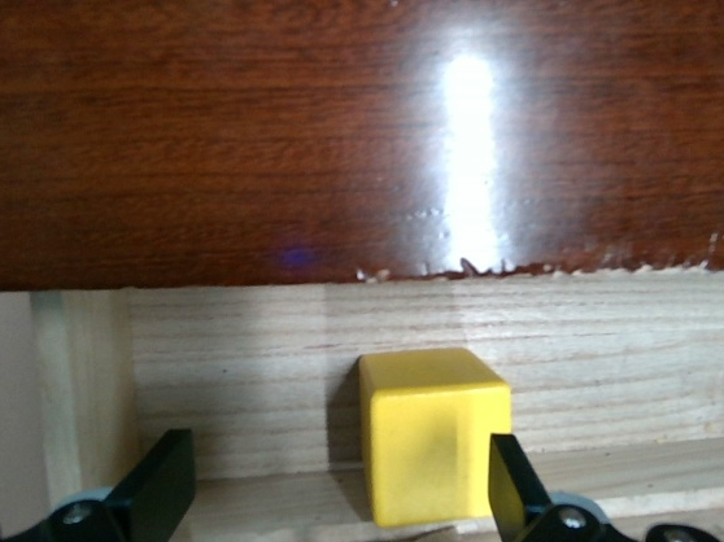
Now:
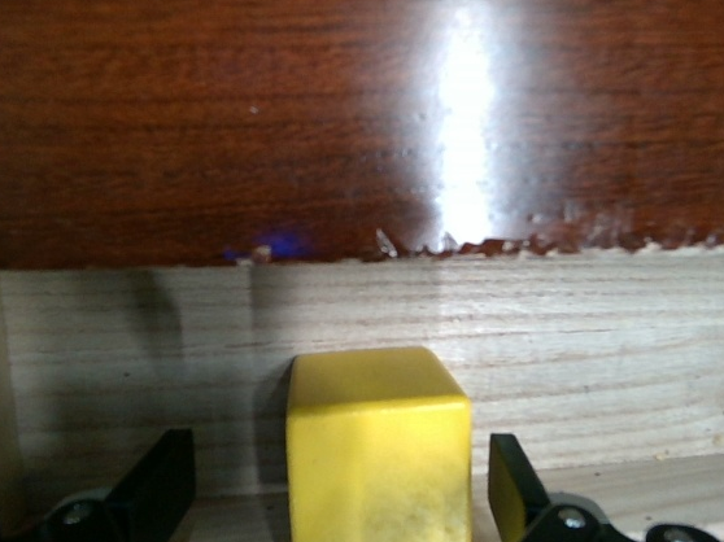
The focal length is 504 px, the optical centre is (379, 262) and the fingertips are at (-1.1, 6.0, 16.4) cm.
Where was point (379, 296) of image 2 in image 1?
[428, 306]
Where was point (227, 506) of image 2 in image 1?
[306, 479]
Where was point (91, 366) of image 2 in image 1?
[197, 364]
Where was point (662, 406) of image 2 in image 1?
[660, 397]
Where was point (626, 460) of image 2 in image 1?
[631, 443]
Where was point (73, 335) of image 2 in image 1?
[183, 338]
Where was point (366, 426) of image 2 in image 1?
[429, 406]
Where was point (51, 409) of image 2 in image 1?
[164, 399]
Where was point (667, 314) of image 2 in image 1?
[663, 320]
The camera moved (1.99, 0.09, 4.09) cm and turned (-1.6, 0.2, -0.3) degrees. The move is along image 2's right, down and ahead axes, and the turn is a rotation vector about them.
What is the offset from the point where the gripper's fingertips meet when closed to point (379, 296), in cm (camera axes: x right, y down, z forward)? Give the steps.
In image 1: (428, 306)
Lens distortion: small
Without the rotation = (428, 306) rotated by (1.6, -0.2, 0.3) degrees = (426, 292)
Shift in x = 426 - 379 = 47 px
Pixels from centre = 426 - 379 = 47 px
Depth = (focal length * move right - pixels from centre * move ahead) / shift = (504 * 1.99 - 47 * 4.09) / 47 = (1002.96 - 192.23) / 47 = 810.73 / 47 = 17.2 cm
Right of the camera = (x - centre x) * depth / focal length = (379 - 379) * 17.2 / 504 = 0.0 cm
Down from the camera = (y - centre y) * depth / focal length = (296 - 262) * 17.2 / 504 = 1.2 cm
From the fingertips = (right, down, depth) - fingertips = (0.0, 1.2, 17.2) - (-1.1, 6.0, 16.4) = (1.1, -4.8, 0.8) cm
Is that point where the fingertips would close? no
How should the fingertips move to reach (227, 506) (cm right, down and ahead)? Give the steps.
In image 1: (306, 479)
Lens distortion: small
Without the rotation = (306, 479) rotated by (1.6, -0.2, 0.3) degrees = (304, 462)
Shift in x = 304 - 227 = 77 px
Pixels from centre = 304 - 379 = -75 px
Depth = (focal length * move right - pixels from centre * move ahead) / shift = (504 * 1.99 - (-75) * 4.09) / 77 = (1002.96 - (-306.75)) / 77 = 1309.71 / 77 = 17.0 cm
Right of the camera = (x - centre x) * depth / focal length = (227 - 379) * 17.0 / 504 = -5.1 cm
Down from the camera = (y - centre y) * depth / focal length = (506 - 262) * 17.0 / 504 = 8.2 cm
From the fingertips = (right, down, depth) - fingertips = (-5.1, 8.2, 17.0) - (-1.1, 6.0, 16.4) = (-4.0, 2.2, 0.6) cm
Is that point where the fingertips would close? no
